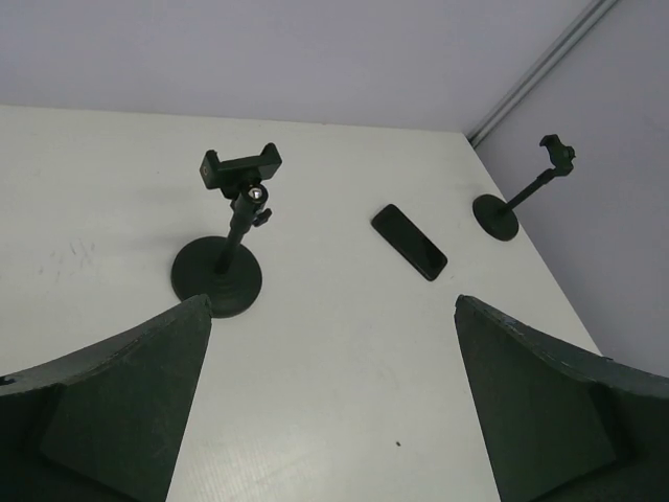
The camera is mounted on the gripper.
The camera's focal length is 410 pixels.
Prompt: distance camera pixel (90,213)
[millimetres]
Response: The range from the camera to pixel (90,213) is 496 mm.

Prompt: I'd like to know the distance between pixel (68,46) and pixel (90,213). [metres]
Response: In the real scene, pixel (68,46) and pixel (90,213) are separated by 0.204 m, point to point.

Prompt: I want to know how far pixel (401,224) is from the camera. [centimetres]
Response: Measured from the camera, pixel (401,224) is 72.0 cm away.

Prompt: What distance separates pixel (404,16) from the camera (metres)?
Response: The range from the camera to pixel (404,16) is 0.635 m.

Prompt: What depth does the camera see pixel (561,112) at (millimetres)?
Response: Pixel (561,112) lies at roughly 848 mm from the camera.

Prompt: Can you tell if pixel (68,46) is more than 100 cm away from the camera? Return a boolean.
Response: False

